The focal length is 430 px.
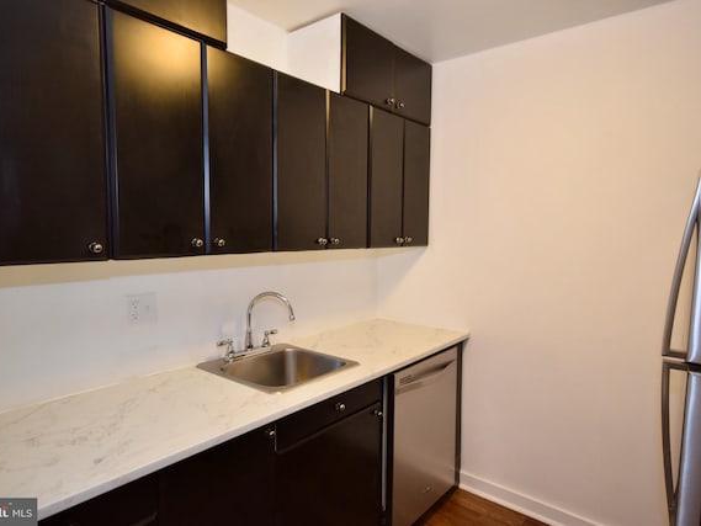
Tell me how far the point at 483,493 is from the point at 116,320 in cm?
212

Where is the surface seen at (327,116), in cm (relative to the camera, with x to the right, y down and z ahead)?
(-10, -64, 189)

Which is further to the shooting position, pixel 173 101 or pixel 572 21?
pixel 572 21

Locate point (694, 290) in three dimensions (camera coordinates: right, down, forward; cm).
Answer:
(104, 8, 132)

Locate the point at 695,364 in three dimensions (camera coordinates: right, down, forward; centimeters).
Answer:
(105, 31, 133)

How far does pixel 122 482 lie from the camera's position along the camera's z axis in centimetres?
104

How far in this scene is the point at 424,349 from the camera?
83.8 inches

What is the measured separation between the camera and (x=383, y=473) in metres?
1.95

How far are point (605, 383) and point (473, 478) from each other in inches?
36.5

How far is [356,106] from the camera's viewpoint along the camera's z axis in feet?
6.68

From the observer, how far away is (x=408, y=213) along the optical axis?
242cm

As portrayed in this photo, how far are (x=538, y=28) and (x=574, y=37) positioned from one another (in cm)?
17

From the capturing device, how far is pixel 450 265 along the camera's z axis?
252 cm

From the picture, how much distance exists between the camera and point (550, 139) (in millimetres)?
2153

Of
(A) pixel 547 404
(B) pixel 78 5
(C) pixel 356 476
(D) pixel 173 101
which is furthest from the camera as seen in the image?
(A) pixel 547 404

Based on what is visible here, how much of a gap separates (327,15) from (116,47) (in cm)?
107

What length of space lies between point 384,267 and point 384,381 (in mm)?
1039

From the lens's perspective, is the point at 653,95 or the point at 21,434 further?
the point at 653,95

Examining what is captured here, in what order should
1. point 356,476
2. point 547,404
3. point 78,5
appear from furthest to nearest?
1. point 547,404
2. point 356,476
3. point 78,5

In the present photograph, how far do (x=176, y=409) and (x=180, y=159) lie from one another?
0.82m

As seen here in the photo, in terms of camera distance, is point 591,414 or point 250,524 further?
point 591,414

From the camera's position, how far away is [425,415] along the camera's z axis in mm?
2149

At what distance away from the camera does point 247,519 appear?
1372 millimetres
